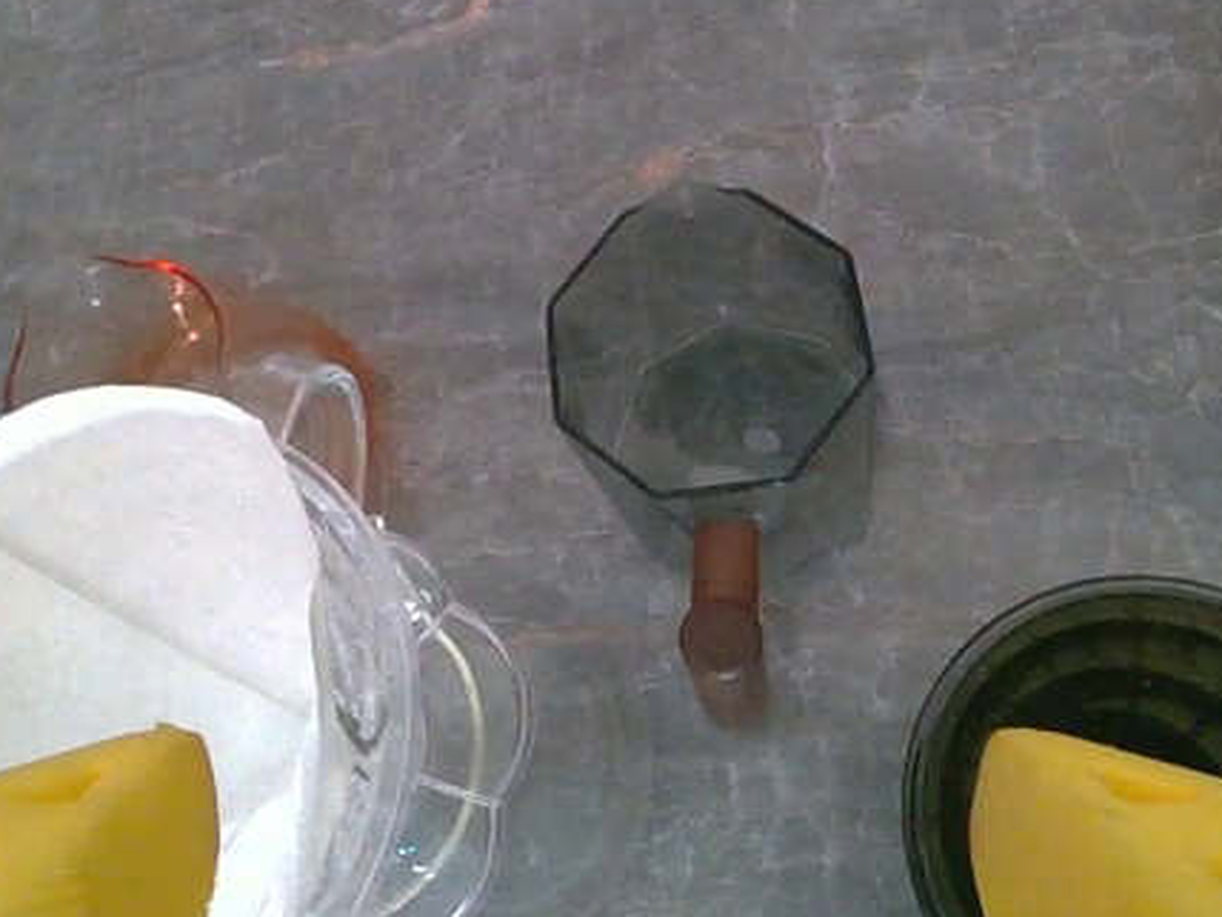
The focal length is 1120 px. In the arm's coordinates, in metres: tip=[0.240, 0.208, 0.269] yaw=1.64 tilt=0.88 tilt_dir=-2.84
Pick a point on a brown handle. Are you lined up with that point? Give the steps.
Brown handle: pixel (723, 632)
Where the gripper would land if lowered vertically: (829, 812)
Offset right in the picture: about -0.013 m
Offset up in the picture: about 0.038 m
Picture right, in the arm's axes = (cos(yaw), sin(yaw)) = (cos(1.64), sin(1.64)) = (-0.069, 0.998)
Picture up, in the arm's axes = (-sin(yaw), cos(yaw)) = (-0.998, -0.069)
Move = offset right * picture right + offset up * picture up = -0.013 * (-0.069, 0.998) + 0.038 * (-0.998, -0.069) = (-0.037, -0.016) m
New position = tip + move = (0.240, 0.208) + (-0.037, -0.016) = (0.203, 0.192) m
Length of the move = sqrt((-0.037)^2 + (-0.016)^2) = 0.040 m
Lined up (within 0.02 m)? 0.040 >= 0.02, so no
